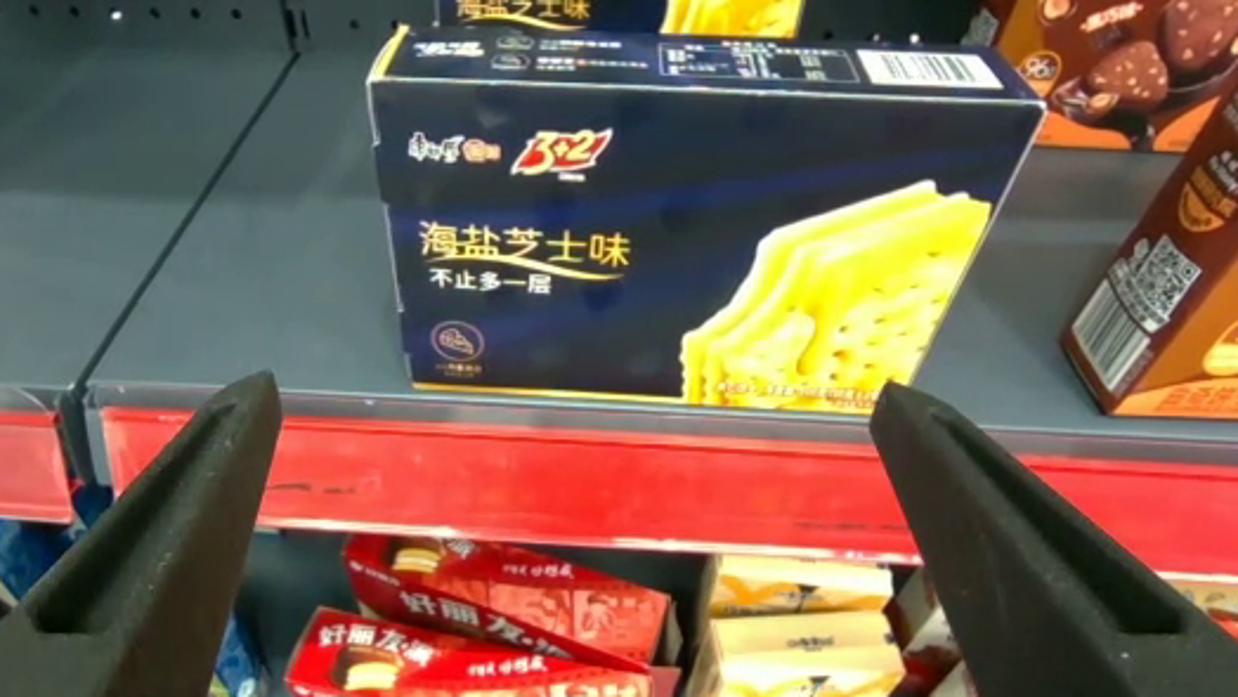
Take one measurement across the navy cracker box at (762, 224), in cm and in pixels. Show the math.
Actual size ≈ 15.1 cm
Edge pixels: (388, 209), (983, 233)
Apparent size = √((983 − 388)² + (233 − 209)²) = 595 px
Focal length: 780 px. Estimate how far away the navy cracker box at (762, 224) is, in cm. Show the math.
Depth = focal length × actual size / apparent size = 780 × 15.1 / 595 = 19.8 cm
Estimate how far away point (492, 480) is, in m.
0.25
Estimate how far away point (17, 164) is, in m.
0.35
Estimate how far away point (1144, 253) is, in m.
0.22
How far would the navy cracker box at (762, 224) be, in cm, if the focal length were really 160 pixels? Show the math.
Depth = focal length × actual size / apparent size = 160 × 15.1 / 595 = 4.1 cm
